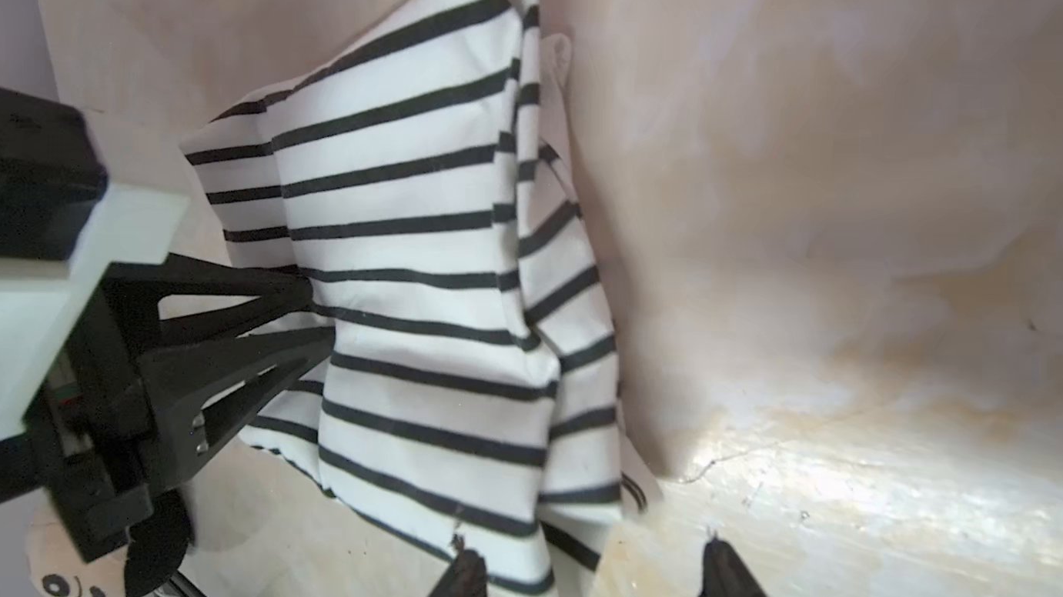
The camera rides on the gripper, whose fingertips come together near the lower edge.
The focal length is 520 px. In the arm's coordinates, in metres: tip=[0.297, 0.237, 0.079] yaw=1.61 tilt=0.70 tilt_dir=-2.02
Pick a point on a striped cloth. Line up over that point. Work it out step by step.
Striped cloth: at (384, 173)
Where the gripper would land: (727, 435)
Error right in the picture ~ -0.127 m
Error up in the picture ~ 0.071 m
Picture right, in the arm's axes = (cos(yaw), sin(yaw)) = (cos(1.61), sin(1.61)) = (-0.039, 0.999)
Picture up, in the arm's axes = (-sin(yaw), cos(yaw)) = (-0.999, -0.039)
Move = error right * picture right + error up * picture up = -0.127 * (-0.039, 0.999) + 0.071 * (-0.999, -0.039) = (-0.066, -0.130) m
New position = tip + move = (0.297, 0.237) + (-0.066, -0.130) = (0.231, 0.107) m
Length of the move = sqrt((-0.066)**2 + (-0.130)**2) = 0.146 m
Lined up already (within 0.02 m)? 0.146 >= 0.02, so no
